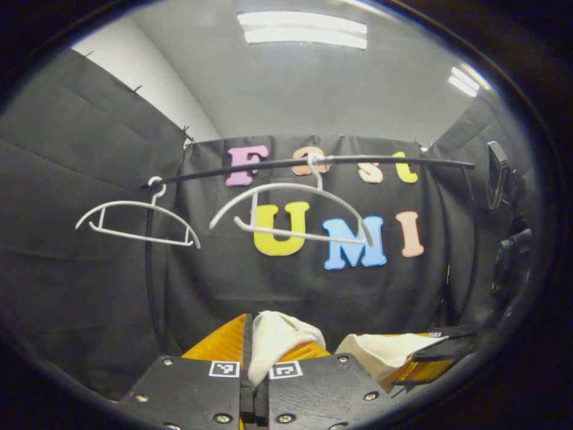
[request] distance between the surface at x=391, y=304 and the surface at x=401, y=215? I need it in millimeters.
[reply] Roughly 539 millimetres.
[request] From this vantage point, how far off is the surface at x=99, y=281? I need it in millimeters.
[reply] Roughly 483 millimetres.
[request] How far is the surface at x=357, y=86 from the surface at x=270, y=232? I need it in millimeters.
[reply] Roughly 2617 millimetres.
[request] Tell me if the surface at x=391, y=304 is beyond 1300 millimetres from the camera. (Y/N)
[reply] N.
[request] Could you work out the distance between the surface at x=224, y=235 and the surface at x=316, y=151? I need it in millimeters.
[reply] Roughly 853 millimetres.
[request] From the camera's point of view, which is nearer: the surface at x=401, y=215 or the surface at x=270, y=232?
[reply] The surface at x=270, y=232.
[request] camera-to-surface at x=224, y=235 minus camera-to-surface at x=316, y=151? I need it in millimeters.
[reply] Roughly -215 millimetres.
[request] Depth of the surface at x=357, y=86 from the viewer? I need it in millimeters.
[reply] Roughly 1797 millimetres.
